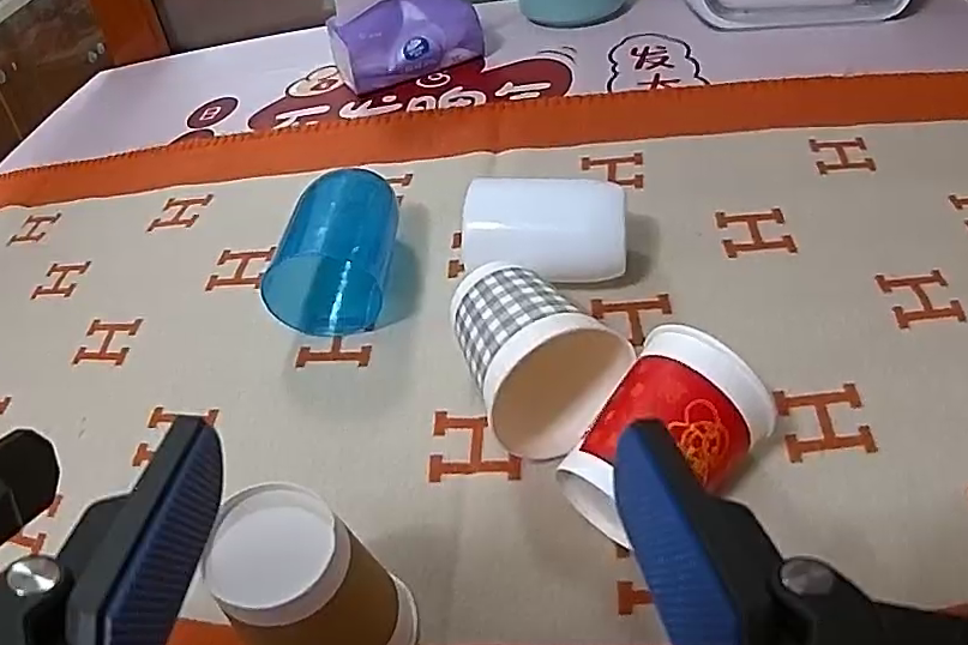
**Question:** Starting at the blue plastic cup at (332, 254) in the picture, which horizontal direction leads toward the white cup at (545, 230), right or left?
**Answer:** right

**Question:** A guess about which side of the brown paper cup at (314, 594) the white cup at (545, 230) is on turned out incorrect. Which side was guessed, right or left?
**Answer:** left

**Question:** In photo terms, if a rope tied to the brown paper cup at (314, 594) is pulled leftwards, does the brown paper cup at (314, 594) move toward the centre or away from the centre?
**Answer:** away from the centre

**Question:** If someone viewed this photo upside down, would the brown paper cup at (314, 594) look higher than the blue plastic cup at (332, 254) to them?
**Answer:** yes

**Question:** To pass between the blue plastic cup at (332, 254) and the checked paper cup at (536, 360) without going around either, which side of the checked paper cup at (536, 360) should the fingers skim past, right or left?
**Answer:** left

